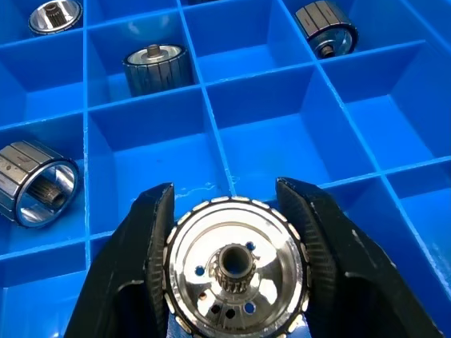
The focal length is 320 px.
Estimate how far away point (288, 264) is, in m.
0.081
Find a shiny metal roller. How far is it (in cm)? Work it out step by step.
Location: (30, 181)
Opposite edges: (9, 220), (48, 148)
Span in pixels = sqrt((48 - 9)**2 + (220 - 148)**2) = 82 px
Physical span ~ 3.2 cm
Distance from the camera = focal length * physical span / span in pixels = 320 * 3.2 / 82 = 12.5 cm
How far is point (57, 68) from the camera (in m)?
0.179
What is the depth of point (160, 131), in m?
0.156
